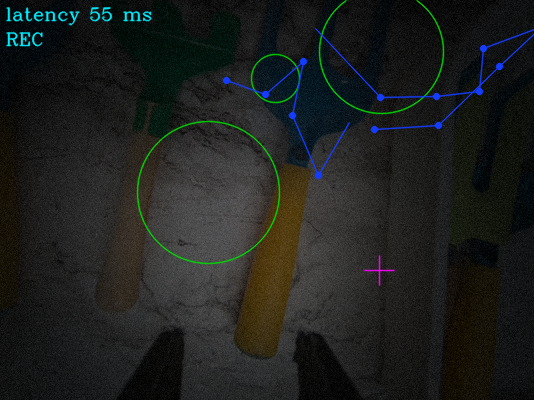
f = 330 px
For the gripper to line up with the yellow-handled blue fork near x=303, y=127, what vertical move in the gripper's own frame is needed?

1.9 cm up

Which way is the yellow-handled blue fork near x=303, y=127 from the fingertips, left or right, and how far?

3.8 cm right

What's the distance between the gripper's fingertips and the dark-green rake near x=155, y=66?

14.2 cm

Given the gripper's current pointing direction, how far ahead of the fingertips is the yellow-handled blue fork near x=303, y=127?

11.4 cm

